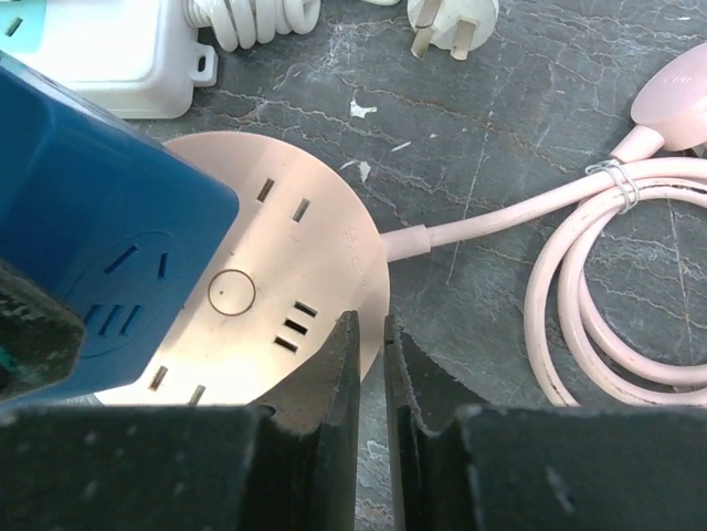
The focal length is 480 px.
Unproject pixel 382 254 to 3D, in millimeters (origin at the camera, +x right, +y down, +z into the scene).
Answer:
(10, -3, 154)

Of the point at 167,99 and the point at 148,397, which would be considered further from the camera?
the point at 167,99

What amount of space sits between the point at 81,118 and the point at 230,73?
136mm

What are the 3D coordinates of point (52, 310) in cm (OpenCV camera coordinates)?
(-4.7, 0.7, 7.7)

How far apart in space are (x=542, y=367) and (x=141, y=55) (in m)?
0.180

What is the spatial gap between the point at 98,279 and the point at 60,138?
0.030m

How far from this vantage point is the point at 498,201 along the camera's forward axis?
0.183 meters

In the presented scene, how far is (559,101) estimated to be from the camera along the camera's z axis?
0.184 m

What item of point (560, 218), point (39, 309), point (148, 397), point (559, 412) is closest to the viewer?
point (559, 412)

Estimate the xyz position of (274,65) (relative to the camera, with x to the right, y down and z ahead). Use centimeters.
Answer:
(-3.2, -8.2, 19.8)

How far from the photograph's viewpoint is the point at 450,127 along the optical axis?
0.616 ft

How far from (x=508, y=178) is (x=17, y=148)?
0.158 meters

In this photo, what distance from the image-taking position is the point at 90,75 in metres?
0.172

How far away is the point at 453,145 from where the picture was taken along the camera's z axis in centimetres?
18.7

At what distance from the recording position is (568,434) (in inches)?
1.28

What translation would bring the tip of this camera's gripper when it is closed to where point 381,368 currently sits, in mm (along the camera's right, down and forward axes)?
(4, 22, 31)

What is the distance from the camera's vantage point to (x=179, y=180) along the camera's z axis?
0.336 ft

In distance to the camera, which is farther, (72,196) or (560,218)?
(560,218)

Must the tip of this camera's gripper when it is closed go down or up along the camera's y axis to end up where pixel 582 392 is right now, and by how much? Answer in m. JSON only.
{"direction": "down", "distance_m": 0.030}

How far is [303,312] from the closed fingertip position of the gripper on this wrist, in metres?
0.023

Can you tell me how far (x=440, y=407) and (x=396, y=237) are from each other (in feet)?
0.345

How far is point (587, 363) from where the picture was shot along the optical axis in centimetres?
16.8

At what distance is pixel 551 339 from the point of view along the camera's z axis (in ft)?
0.575

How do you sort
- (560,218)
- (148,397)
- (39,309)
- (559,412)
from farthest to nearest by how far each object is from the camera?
1. (560,218)
2. (148,397)
3. (39,309)
4. (559,412)

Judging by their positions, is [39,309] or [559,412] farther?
[39,309]

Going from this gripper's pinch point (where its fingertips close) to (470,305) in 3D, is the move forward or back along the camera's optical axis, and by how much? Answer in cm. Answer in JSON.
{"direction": "forward", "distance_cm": 3.1}

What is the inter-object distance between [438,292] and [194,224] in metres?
0.099
